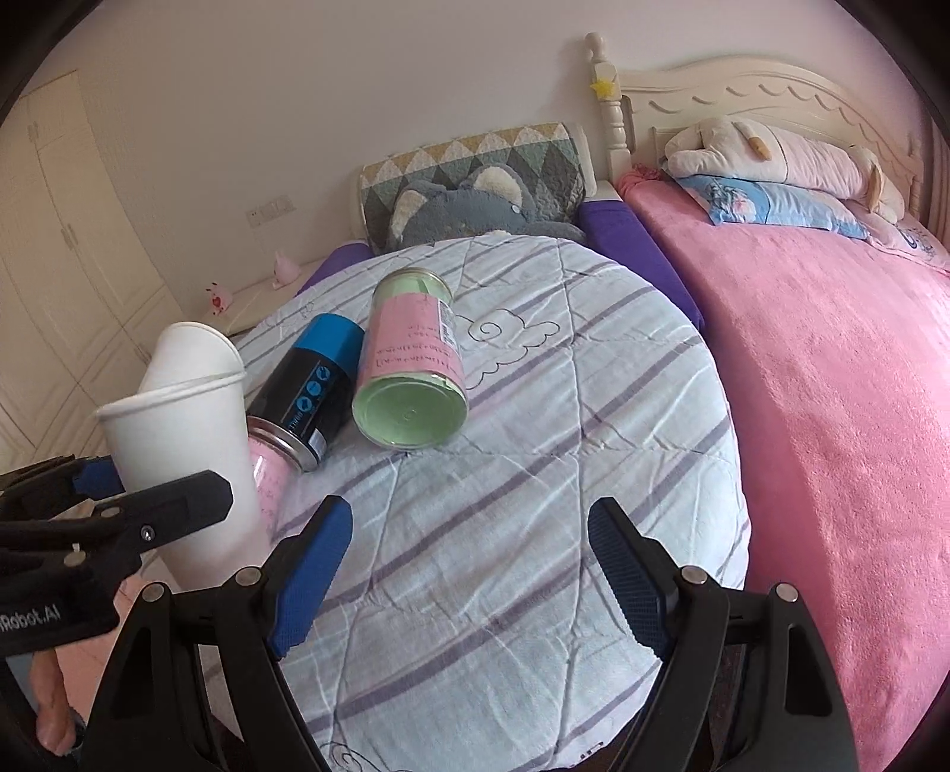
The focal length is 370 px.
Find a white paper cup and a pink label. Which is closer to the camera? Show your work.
White paper cup: at (189, 350), depth: about 9.7 cm
Pink label: at (410, 336), depth: about 20.8 cm
Comparison: 9.7 < 20.8
Answer: white paper cup
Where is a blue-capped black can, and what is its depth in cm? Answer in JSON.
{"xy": [298, 411], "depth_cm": 21.6}
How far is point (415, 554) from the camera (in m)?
0.18
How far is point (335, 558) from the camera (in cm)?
9.7
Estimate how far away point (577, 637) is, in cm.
13.0
